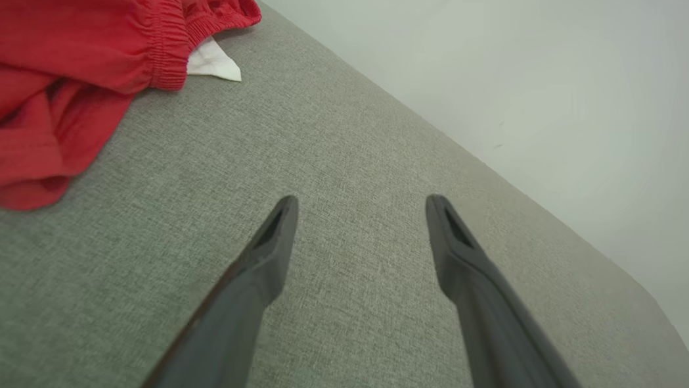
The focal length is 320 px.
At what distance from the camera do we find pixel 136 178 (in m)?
0.15

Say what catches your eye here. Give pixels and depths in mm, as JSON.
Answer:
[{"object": "garment", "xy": [48, 57], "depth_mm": 127}]

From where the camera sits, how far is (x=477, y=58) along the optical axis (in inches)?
20.32

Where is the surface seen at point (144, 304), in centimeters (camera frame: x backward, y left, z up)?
(-12.7, 7.8, -4.3)

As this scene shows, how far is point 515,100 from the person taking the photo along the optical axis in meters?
0.55

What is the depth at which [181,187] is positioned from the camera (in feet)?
0.52

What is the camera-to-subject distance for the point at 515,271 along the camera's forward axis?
10.90 inches

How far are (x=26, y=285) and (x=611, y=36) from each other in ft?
2.31

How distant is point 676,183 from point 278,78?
2.657ft

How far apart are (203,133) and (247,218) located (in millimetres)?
58

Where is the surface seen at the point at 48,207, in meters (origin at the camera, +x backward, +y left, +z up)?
(-0.126, 0.118, -0.006)

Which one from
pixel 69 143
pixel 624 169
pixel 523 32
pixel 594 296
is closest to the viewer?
pixel 69 143

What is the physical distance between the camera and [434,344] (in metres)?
0.19

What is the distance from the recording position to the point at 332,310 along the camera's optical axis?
0.542 feet

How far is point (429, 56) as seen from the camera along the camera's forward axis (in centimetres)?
52.4

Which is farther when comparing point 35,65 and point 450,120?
point 450,120

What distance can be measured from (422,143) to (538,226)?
19.4 cm

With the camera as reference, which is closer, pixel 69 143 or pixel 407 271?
pixel 69 143
